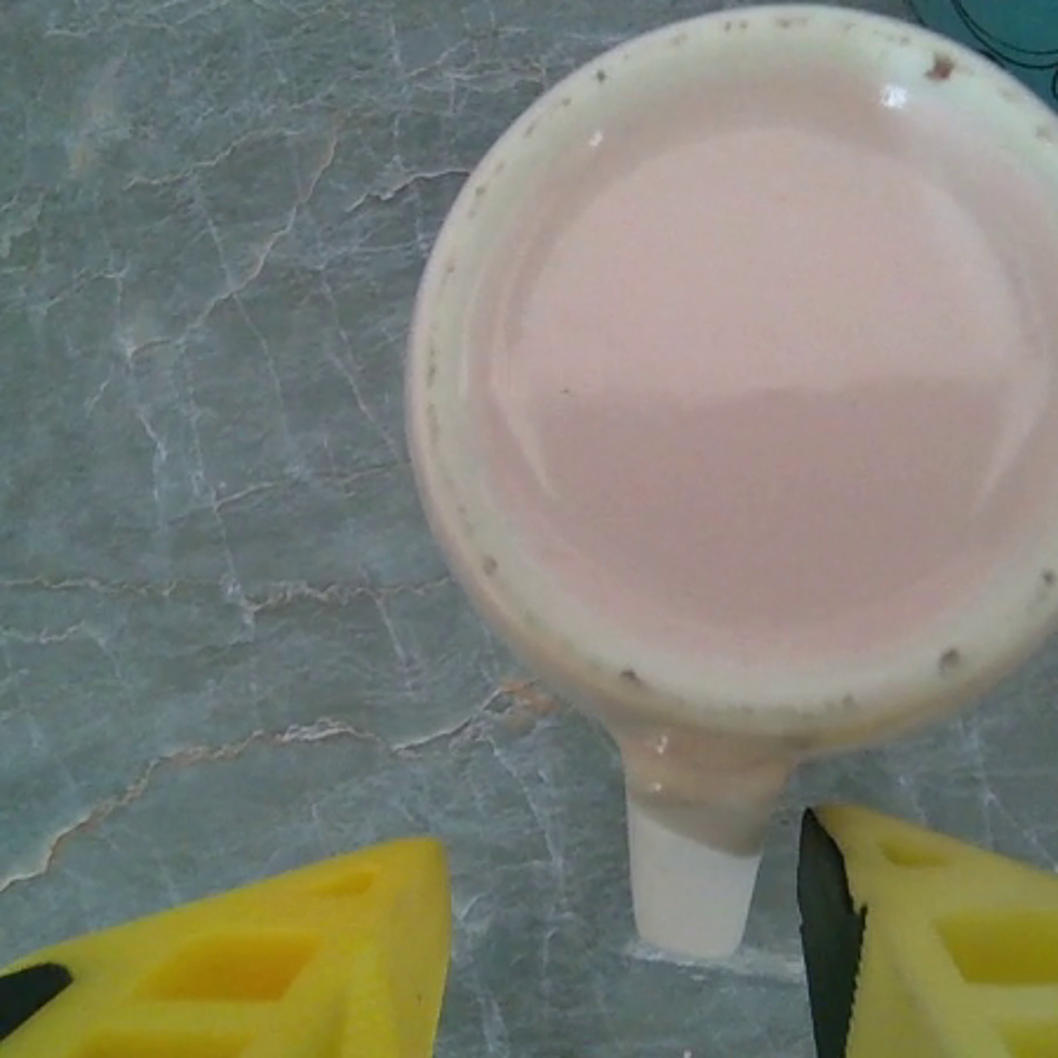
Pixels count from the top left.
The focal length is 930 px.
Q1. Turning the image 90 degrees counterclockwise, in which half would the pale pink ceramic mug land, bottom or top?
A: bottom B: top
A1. B

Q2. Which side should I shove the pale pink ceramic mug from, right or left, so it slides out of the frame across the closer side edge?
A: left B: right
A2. A

